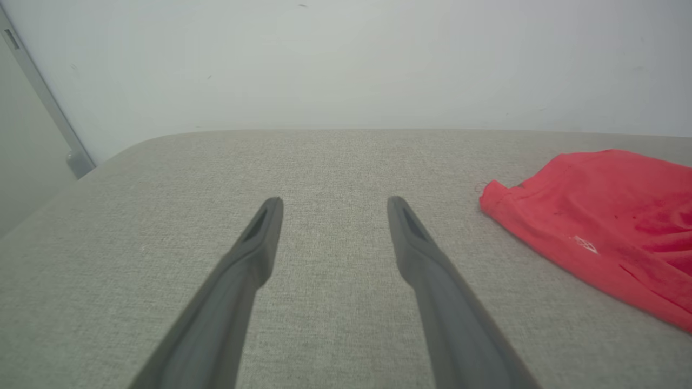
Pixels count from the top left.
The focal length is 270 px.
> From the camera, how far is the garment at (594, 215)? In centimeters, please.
20.4 centimeters
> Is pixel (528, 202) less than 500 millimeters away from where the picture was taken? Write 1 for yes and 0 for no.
1
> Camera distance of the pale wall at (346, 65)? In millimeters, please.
514 millimeters
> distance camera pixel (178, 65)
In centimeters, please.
53.3 centimeters
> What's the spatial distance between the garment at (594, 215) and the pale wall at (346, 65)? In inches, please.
17.7 inches
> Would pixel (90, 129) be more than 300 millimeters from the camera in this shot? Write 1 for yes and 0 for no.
1
